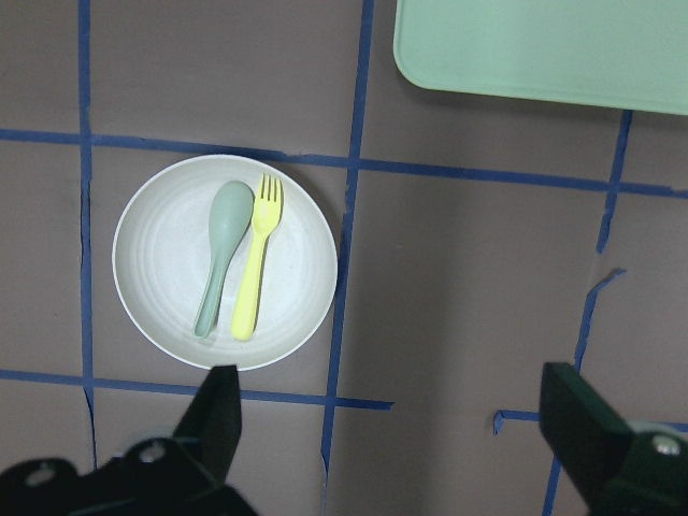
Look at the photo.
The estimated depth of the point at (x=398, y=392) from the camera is 50.3 cm.
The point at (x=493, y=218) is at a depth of 46.6 cm.
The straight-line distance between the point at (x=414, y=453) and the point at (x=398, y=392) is 6.9 cm.
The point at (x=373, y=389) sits 50.2 cm from the camera.
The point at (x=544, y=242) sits 47.1 cm from the camera.
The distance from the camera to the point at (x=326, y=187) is 46.1 cm.
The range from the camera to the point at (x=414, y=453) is 51.7 cm.
